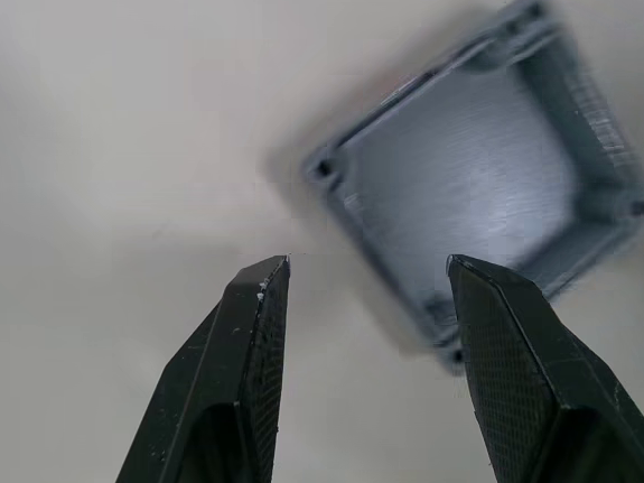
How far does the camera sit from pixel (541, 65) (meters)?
0.118 meters
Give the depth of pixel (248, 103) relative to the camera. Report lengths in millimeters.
110 millimeters
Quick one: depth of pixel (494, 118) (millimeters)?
121 millimeters
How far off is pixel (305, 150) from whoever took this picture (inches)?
4.4 inches
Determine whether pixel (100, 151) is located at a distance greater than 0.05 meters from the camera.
yep
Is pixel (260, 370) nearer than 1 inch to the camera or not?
nope
